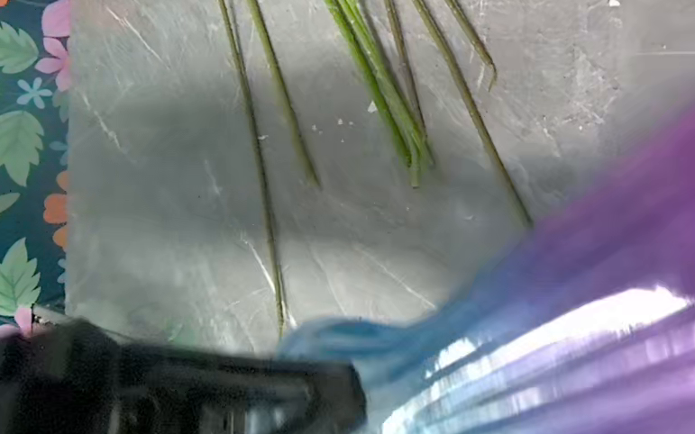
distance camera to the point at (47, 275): 0.865 metres.
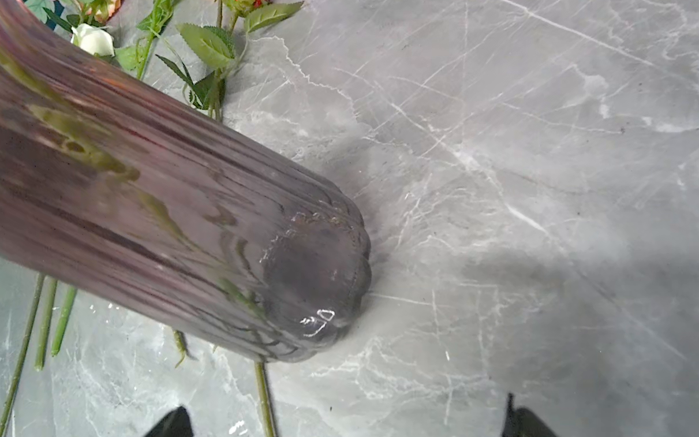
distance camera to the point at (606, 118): 0.199 metres.
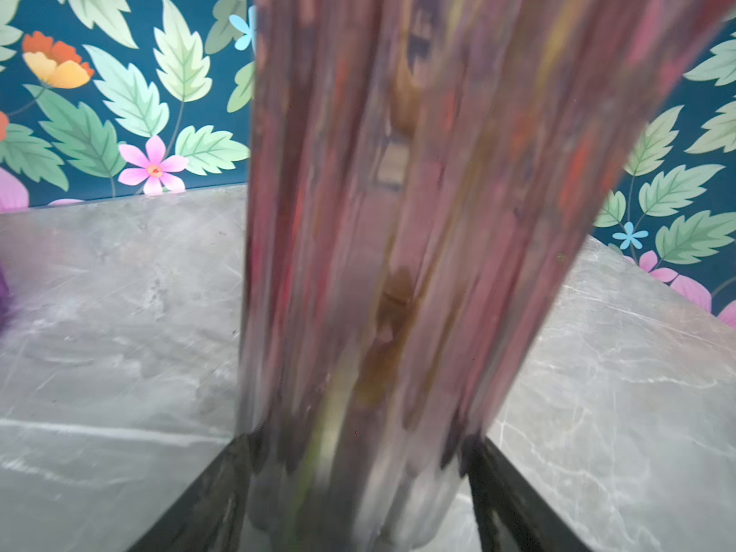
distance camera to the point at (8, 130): 0.251 metres.
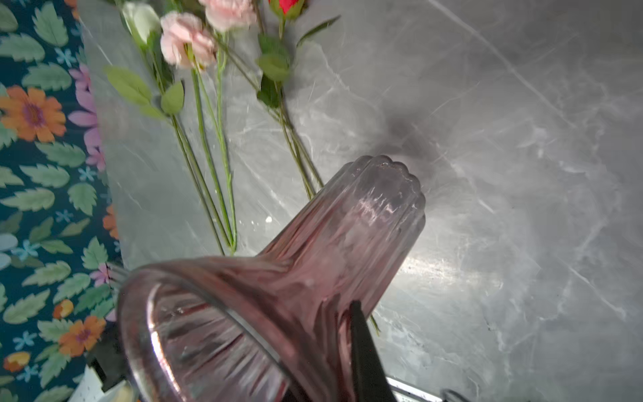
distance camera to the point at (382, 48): 0.258 metres.
